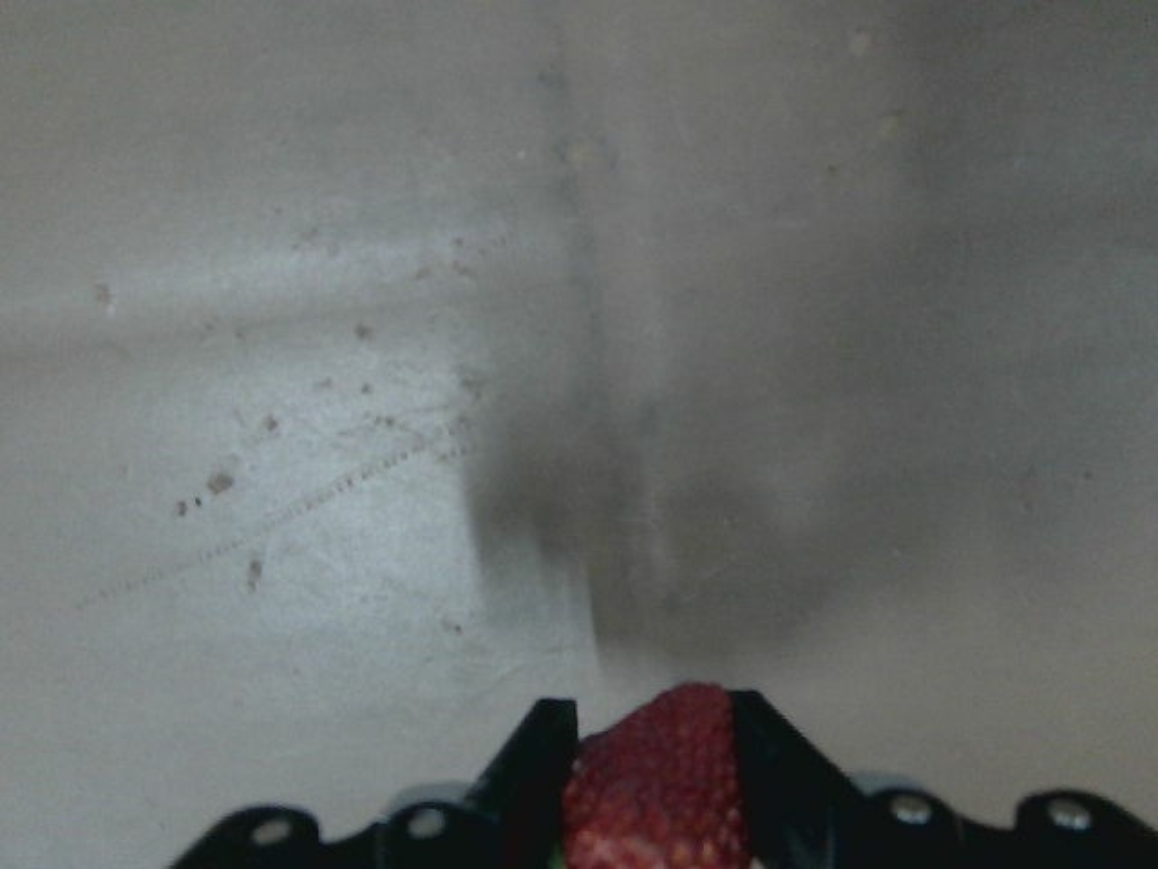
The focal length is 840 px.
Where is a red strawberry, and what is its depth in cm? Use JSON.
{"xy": [654, 788], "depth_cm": 12.0}
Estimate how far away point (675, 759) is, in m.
0.125
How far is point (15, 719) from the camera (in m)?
0.168
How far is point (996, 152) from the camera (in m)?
0.140
